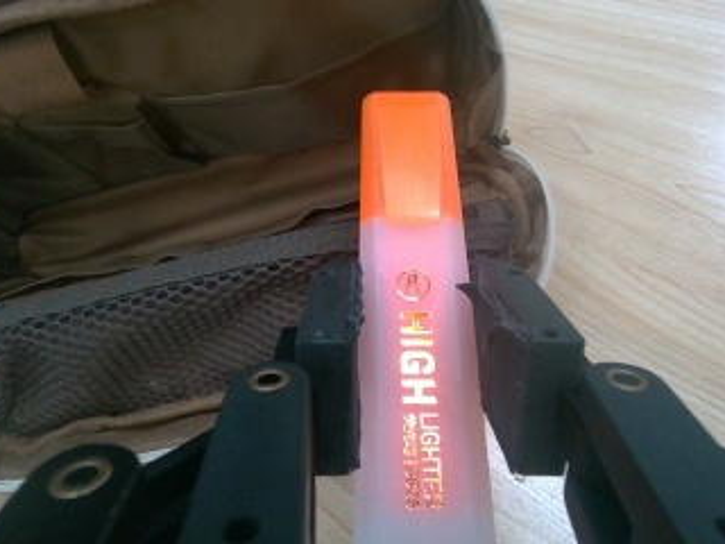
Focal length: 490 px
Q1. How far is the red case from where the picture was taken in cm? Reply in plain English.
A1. I'd need a view that shows the red case, and this one doesn't.

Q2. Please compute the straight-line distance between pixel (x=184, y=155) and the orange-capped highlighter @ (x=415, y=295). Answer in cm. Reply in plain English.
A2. They're about 14.8 cm apart.

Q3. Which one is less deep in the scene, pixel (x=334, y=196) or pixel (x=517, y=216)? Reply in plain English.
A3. The closer one is pixel (x=517, y=216).

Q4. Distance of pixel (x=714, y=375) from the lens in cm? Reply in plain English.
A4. Maybe 15.6 cm.

